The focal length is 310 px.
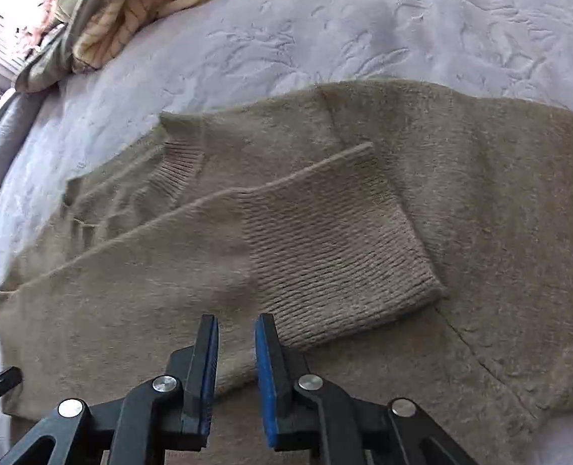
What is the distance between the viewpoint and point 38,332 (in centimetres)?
19.3

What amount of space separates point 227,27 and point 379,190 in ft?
0.66

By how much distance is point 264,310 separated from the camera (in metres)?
0.14

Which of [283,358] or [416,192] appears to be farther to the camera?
[416,192]

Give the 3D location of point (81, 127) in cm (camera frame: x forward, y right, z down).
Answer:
(27.5, -22.3, -12.3)

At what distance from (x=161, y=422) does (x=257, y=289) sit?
0.08 meters

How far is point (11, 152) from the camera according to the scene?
0.40 metres

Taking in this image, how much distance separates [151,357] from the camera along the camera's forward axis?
0.14 m

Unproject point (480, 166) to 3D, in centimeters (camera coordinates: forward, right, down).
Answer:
(12.1, 9.1, -3.1)

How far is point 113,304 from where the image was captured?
6.60 inches

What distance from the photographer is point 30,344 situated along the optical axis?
0.19 m

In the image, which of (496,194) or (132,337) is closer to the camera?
(496,194)

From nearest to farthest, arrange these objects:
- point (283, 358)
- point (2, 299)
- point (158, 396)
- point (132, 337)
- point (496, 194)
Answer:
point (158, 396) → point (283, 358) → point (496, 194) → point (132, 337) → point (2, 299)

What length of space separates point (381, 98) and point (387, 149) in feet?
0.10

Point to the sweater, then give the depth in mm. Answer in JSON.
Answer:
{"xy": [493, 216], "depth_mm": 113}

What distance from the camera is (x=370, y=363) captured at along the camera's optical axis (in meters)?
0.11

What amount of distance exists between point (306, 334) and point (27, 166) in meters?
0.46

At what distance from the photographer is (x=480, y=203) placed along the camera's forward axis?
0.12m

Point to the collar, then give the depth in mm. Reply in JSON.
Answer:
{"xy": [182, 161], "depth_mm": 186}
